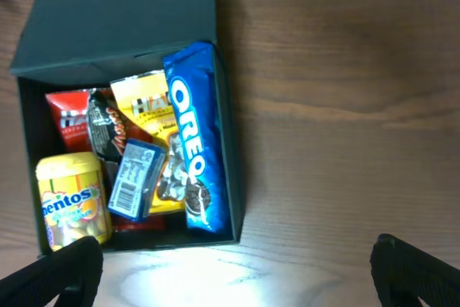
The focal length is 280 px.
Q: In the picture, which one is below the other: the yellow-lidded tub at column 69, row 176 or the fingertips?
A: the fingertips
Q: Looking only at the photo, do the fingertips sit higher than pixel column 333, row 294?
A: yes
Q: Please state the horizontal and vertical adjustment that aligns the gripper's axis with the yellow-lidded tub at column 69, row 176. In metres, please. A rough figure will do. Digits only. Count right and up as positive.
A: -0.15, -0.05
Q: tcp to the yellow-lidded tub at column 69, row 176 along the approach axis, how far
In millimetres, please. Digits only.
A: 152
